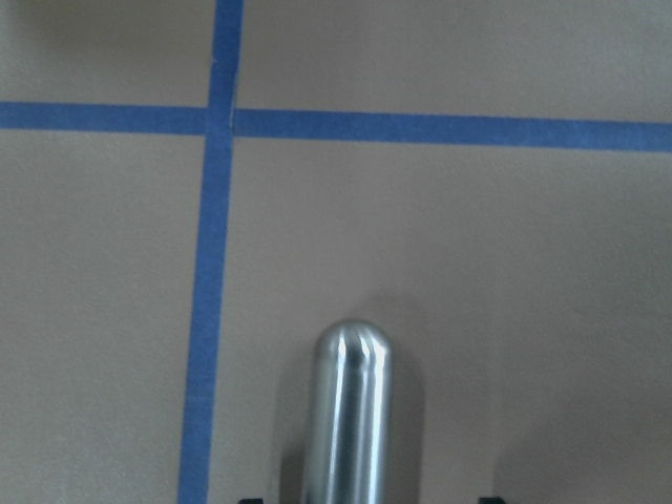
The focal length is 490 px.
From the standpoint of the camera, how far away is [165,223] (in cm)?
16.5

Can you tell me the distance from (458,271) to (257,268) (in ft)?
0.216

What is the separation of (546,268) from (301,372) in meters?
0.086

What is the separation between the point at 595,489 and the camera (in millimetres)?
152

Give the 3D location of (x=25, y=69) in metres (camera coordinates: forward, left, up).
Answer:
(0.171, 0.109, 0.065)

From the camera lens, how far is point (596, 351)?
15.5 cm

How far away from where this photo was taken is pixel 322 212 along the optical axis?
162 millimetres

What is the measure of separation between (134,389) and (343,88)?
0.400 feet

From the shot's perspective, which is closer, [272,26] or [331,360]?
[331,360]

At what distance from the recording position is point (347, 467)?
0.469 feet

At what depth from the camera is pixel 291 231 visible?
0.162 meters

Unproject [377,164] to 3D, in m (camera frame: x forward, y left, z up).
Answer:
(0.162, -0.014, 0.030)

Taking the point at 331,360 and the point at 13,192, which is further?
the point at 13,192

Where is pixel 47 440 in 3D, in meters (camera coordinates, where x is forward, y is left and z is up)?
(0.162, 0.096, -0.062)

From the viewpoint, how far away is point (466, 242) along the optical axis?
0.159 meters

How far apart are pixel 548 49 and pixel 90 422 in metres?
0.196

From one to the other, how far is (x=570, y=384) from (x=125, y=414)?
0.144 m

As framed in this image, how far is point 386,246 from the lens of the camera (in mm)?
160

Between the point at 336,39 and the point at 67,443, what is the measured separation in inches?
6.39

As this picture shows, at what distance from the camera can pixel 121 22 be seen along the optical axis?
170mm
